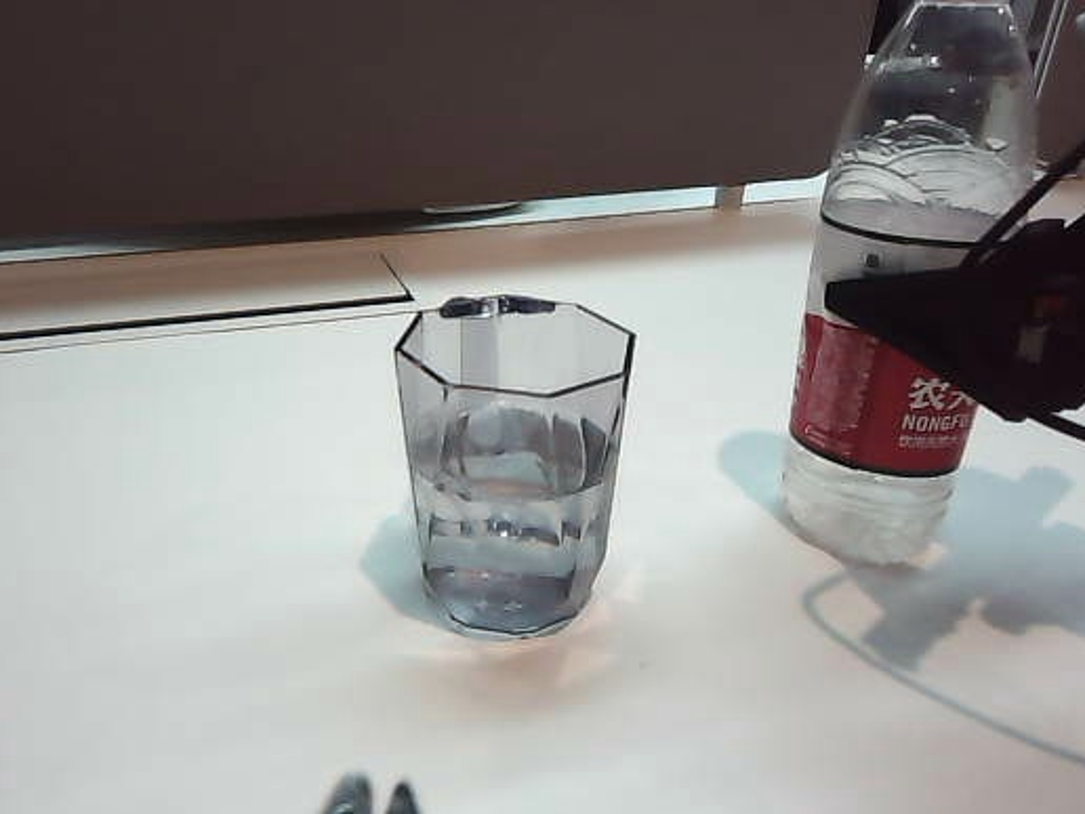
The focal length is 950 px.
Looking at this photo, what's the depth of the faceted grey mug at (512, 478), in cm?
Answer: 30.4
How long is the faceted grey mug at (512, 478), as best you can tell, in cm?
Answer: 12.3
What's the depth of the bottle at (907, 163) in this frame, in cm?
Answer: 31.7
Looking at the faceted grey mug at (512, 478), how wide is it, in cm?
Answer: 7.0
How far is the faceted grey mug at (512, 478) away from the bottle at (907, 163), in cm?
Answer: 16.8
